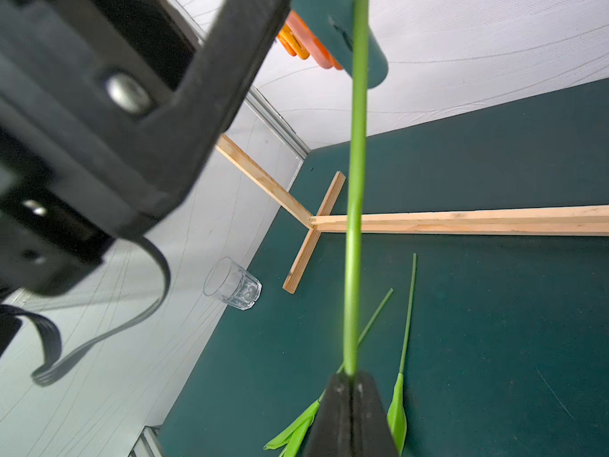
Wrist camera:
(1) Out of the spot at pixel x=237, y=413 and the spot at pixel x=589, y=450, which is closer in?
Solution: the spot at pixel x=589, y=450
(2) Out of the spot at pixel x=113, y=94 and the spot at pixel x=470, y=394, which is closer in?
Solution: the spot at pixel x=113, y=94
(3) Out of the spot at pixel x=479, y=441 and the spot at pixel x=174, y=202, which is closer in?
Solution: the spot at pixel x=174, y=202
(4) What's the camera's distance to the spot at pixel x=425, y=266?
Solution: 422 millimeters
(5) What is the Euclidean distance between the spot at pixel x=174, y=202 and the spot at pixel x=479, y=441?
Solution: 348 millimeters
